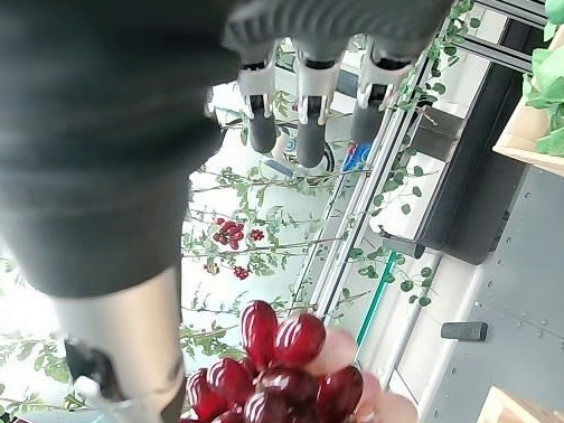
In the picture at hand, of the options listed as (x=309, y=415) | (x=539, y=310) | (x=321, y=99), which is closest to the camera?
(x=309, y=415)

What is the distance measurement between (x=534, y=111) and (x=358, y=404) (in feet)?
2.03

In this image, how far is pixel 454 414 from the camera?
2.326 ft

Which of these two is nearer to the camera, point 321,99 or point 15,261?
point 15,261

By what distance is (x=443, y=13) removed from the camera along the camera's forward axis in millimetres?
83

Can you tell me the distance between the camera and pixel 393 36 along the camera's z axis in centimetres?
8.6

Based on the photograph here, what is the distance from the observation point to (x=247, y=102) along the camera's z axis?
163mm

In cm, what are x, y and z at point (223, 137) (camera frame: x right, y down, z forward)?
(-1.1, -1.4, 6.8)

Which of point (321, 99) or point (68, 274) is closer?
point (68, 274)

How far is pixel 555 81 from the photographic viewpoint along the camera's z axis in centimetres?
45.7

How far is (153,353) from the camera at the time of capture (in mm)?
69

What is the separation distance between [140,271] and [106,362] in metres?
0.02

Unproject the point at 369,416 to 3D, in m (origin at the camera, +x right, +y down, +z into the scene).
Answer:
(0.031, 0.073, 0.125)

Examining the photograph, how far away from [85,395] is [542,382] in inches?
25.58

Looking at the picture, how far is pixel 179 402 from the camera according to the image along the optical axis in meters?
0.08

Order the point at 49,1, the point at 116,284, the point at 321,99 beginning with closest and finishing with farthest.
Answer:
the point at 49,1 → the point at 116,284 → the point at 321,99

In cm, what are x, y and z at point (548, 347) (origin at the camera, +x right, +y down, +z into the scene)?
(39.7, 20.3, 54.0)

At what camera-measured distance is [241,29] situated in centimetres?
7.5

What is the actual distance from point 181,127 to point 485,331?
832 millimetres

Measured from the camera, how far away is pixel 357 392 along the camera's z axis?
0.403ft

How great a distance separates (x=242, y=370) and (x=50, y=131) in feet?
0.39

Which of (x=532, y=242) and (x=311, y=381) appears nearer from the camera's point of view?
(x=311, y=381)
